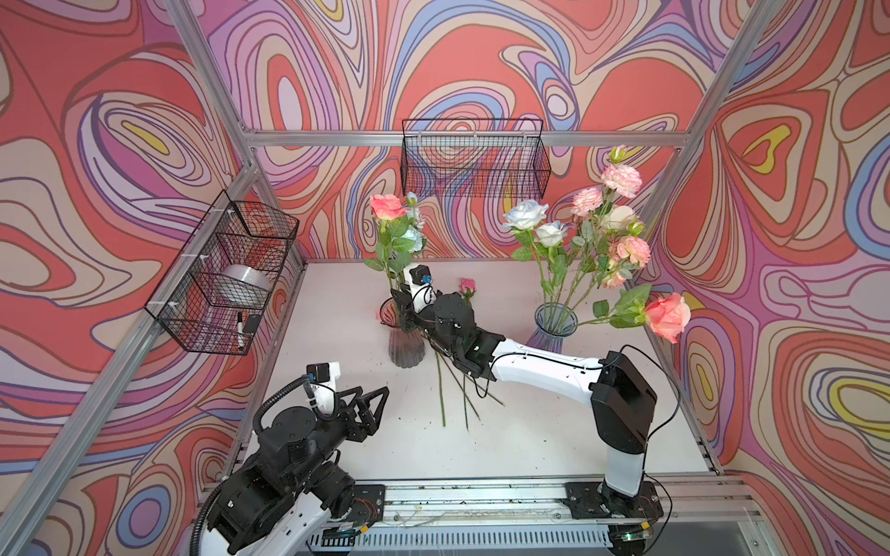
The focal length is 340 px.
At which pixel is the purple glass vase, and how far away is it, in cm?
(554, 322), 84.6 cm
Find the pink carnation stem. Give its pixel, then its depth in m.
(594, 203), 0.699 m
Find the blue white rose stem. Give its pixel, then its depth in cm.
(549, 236), 74.4 cm
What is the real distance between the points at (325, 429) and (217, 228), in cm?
53.7
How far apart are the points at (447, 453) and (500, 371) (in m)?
0.358
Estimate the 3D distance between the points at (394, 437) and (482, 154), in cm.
82.1
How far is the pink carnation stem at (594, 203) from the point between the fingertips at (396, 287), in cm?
45.5
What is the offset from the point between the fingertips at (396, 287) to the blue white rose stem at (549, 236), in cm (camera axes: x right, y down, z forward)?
33.7, -11.0, -1.4
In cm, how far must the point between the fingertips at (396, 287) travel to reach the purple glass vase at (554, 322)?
40.0
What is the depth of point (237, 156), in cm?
91.3
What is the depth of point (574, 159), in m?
1.006
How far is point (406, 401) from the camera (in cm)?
91.4
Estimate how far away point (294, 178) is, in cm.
101.5
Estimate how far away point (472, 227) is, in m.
1.188
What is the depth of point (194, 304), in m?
0.710
